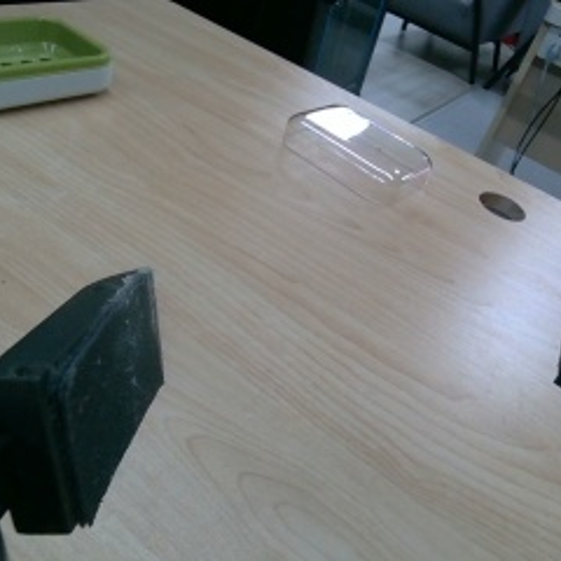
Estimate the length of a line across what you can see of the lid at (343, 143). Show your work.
Actual size ≈ 12.7 cm
Opposite edges: (298, 115), (413, 186)
Apparent size = √((413 − 298)² + (186 − 115)²) = 135 px
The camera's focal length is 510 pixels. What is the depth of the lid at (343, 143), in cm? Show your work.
Depth = focal length × actual size ÷ apparent size = 510 × 12.7 ÷ 135 = 48.0 cm
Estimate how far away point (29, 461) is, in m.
0.063
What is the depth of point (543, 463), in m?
0.279
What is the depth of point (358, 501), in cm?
23.4
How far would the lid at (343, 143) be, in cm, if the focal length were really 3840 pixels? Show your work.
Depth = focal length × actual size ÷ apparent size = 3840 × 12.7 ÷ 135 = 361.2 cm
